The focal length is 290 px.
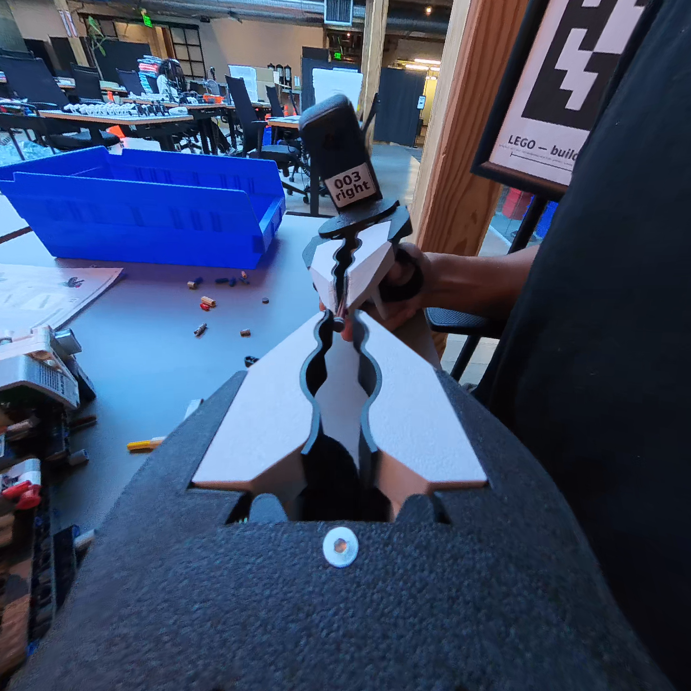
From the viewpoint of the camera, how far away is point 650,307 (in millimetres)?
156

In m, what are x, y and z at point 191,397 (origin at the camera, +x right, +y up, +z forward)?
(-0.123, -0.041, 0.232)

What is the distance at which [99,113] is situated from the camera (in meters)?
2.424

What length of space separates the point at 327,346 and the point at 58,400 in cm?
17.0

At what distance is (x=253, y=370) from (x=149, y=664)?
0.220ft

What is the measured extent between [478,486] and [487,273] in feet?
1.092

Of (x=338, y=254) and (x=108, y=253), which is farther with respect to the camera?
(x=108, y=253)

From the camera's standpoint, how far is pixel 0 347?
16.9 centimetres

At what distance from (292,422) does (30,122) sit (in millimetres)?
3359

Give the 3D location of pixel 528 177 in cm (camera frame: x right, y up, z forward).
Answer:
(29.9, 27.5, 47.4)

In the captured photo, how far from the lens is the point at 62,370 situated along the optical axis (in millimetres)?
184

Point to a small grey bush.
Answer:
[339,324]

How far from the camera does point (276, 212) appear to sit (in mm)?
448

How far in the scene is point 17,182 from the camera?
31.7cm

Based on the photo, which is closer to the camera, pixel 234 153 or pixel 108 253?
pixel 108 253

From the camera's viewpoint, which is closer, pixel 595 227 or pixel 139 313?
pixel 595 227

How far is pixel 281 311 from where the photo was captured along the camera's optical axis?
332 mm

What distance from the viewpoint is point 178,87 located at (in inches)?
138.78
